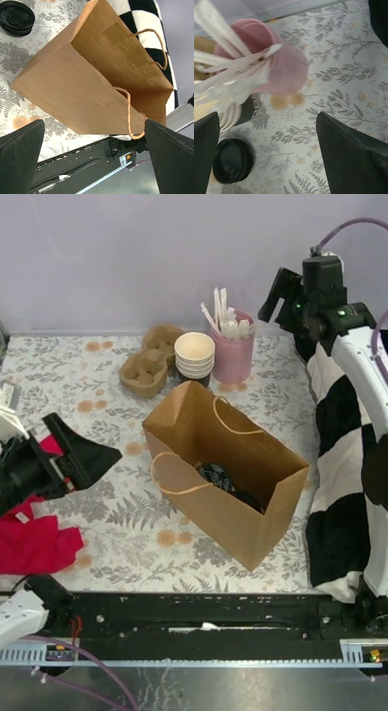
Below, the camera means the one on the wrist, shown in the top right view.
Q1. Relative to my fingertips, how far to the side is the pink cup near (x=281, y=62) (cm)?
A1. right 1.8cm

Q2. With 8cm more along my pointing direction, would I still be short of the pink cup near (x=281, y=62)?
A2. yes

